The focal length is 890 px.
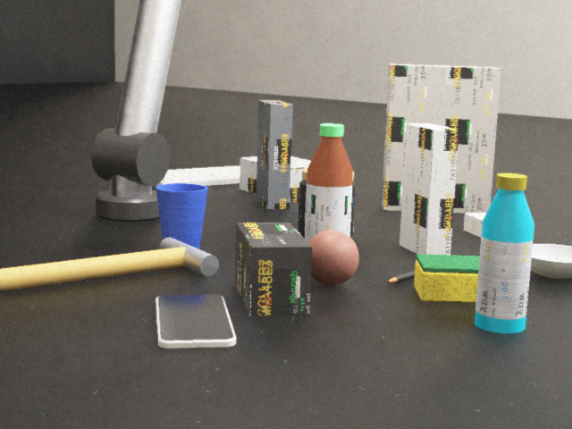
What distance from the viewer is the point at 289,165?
1533 mm

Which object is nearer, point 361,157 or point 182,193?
point 182,193

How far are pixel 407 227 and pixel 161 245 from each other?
1.159ft

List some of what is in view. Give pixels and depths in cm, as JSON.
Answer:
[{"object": "sponge", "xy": [447, 278], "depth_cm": 101.8}, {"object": "box", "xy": [450, 107], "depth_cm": 152.6}]

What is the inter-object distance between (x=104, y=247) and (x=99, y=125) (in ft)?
5.416

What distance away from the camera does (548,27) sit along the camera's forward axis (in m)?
3.671

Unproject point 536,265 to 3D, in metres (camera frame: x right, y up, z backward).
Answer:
(0.318, -0.065, -1.130)

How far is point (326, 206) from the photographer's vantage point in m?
1.118

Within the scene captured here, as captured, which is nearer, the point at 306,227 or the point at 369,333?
the point at 369,333

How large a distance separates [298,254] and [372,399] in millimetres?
241

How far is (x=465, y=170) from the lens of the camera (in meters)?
1.546

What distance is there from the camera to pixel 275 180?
5.025ft

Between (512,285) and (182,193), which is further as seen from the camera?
(182,193)

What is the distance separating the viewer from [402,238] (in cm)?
129.1

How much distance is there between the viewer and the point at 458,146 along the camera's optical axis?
1539 millimetres

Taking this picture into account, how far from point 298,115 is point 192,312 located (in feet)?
8.269

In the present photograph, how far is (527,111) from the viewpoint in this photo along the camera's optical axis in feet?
12.382

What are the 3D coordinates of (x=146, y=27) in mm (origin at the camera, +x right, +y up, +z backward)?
(-223, 298, -1417)
